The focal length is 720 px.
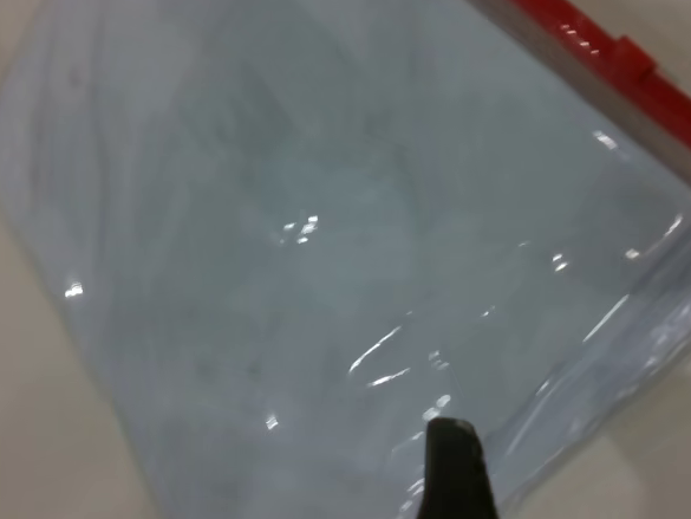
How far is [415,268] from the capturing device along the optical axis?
0.234 metres

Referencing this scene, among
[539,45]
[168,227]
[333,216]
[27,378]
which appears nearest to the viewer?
[539,45]

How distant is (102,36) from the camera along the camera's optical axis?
32.7cm

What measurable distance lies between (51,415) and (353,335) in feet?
0.575

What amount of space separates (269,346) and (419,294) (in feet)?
0.214

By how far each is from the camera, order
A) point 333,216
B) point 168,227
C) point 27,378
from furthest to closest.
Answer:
point 27,378
point 168,227
point 333,216

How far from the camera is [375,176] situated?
244mm

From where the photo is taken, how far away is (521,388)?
0.697 ft

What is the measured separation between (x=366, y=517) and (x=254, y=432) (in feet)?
0.178

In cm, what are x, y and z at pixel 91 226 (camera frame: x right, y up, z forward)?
(-11.5, 1.5, 32.5)

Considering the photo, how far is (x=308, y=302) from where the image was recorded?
256mm

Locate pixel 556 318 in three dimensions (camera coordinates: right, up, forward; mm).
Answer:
(61, -17, 208)

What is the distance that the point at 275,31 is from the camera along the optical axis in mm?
271

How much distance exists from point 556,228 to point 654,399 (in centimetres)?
5.3

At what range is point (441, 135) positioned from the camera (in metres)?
0.231

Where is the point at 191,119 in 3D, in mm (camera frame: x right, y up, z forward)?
(-62, 57, 293)

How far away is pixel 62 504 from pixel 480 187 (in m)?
0.244

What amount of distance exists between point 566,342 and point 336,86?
11.8 cm

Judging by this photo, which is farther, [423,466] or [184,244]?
[184,244]

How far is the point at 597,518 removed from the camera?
20.0 centimetres

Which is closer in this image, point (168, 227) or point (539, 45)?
point (539, 45)

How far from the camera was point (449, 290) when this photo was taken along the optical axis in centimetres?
22.7
